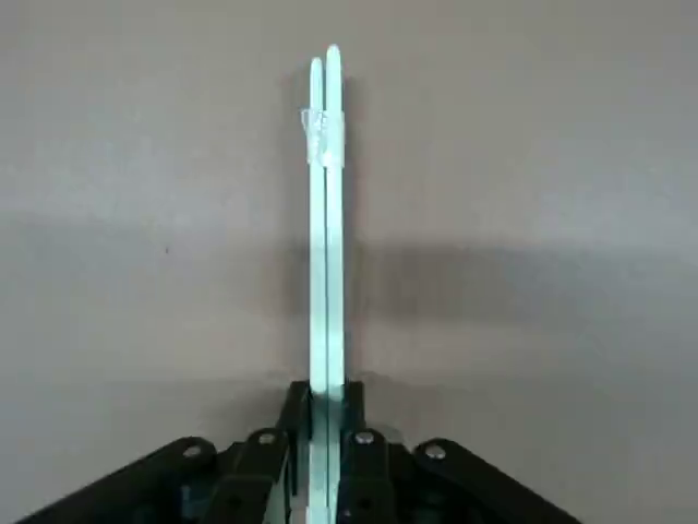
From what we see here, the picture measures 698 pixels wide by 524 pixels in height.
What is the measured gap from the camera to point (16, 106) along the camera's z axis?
0.162 meters

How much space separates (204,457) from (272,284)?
0.257ft

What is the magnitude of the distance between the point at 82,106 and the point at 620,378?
0.245 meters

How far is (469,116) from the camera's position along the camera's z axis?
169mm

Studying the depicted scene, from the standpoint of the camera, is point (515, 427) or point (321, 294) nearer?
point (321, 294)

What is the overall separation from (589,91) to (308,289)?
0.459ft

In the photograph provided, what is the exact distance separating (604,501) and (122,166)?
0.803 ft

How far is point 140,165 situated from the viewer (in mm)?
165

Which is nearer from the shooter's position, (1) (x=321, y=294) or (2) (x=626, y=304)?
(1) (x=321, y=294)

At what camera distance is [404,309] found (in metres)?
0.173

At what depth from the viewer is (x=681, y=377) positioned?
180 millimetres

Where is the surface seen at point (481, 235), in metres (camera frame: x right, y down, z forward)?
(0.053, -0.013, 0.172)

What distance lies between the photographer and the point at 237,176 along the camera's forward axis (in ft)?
0.547

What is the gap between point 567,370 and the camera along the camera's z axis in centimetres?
17.7

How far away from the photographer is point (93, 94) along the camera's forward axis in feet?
0.533

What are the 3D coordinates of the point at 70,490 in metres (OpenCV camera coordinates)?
(-0.115, 0.091, 0.171)

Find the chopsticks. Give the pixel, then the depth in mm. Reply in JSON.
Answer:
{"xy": [325, 218], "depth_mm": 155}
